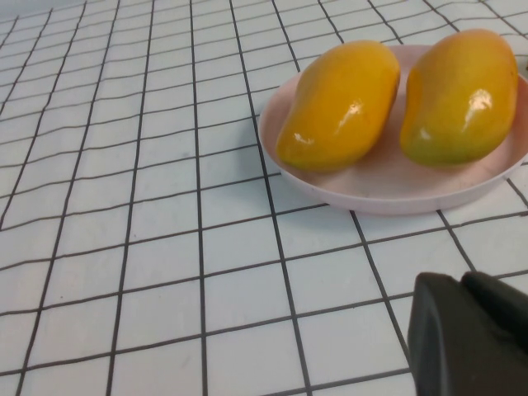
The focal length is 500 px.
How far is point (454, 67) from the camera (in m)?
0.291
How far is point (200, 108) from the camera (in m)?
0.425
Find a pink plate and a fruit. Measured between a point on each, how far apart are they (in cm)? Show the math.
Pink plate: at (385, 183), depth ≈ 31.6 cm
Fruit: at (345, 94), depth ≈ 30.3 cm
Offset across the image ≈ 6.0 cm
Depth offset = 31.6 - 30.3 = 1.3 cm
Total distance = sqrt(offset across the image^2 + depth offset^2) = sqrt(6.0^2 + 1.3^2) = 6.1 cm
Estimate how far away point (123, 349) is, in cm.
26.2
